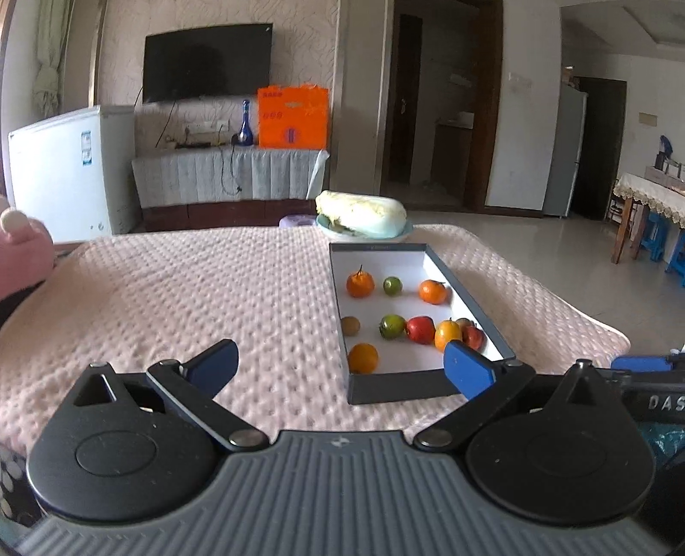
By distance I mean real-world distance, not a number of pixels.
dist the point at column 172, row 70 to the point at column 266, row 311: 7.1 feet
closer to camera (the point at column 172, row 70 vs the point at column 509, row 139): the point at column 172, row 70
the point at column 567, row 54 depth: 8.3 feet
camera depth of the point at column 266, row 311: 1.4 feet
